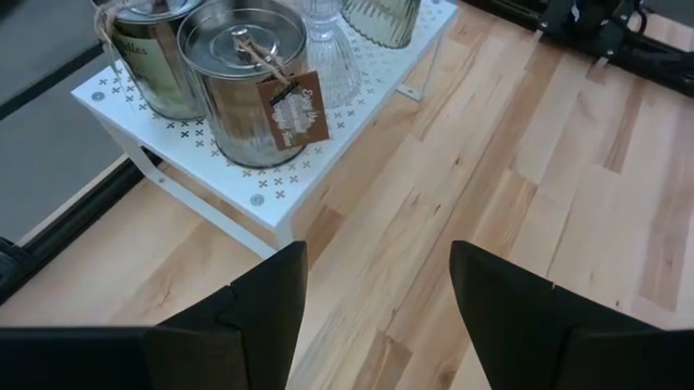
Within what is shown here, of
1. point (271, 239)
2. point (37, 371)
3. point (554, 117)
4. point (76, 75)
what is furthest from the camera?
point (76, 75)

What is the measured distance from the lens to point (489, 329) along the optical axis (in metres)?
0.083

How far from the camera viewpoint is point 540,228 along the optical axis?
1.485 feet

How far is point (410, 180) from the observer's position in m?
0.470

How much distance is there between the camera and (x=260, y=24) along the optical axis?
9.18 inches

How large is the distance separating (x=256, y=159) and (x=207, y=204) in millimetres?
186

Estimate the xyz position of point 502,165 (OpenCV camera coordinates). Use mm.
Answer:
(218, -48, 500)

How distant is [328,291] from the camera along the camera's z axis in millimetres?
381

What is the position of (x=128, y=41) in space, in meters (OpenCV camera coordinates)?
(-0.144, -0.102, 0.226)

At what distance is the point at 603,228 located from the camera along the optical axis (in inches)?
18.21

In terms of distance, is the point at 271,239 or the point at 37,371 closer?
the point at 37,371

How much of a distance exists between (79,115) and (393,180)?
162.6 centimetres

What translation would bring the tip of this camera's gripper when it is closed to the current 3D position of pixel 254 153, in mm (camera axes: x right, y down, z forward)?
(-80, -52, 147)

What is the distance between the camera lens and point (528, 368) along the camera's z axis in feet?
0.225

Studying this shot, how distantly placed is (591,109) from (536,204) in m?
0.244

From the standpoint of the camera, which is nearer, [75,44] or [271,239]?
[271,239]

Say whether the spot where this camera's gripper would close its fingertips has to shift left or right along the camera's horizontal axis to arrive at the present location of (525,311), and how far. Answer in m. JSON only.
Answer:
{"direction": "right", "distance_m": 0.025}

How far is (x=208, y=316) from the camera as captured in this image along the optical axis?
61mm

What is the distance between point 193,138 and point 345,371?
0.841ft

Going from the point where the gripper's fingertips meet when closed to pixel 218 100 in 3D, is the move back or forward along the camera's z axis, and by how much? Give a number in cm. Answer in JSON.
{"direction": "forward", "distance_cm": 10.6}

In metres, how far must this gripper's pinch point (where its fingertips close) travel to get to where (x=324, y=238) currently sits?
0.308

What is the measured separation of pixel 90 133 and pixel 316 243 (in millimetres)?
1498

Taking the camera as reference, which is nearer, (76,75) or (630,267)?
(630,267)

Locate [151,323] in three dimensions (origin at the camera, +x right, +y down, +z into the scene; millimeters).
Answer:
(-198, 124, 347)

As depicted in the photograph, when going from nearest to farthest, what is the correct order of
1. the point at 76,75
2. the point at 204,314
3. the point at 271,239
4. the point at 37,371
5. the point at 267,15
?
the point at 37,371
the point at 204,314
the point at 267,15
the point at 271,239
the point at 76,75

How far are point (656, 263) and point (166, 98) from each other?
1.907ft

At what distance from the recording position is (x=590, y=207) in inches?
18.82
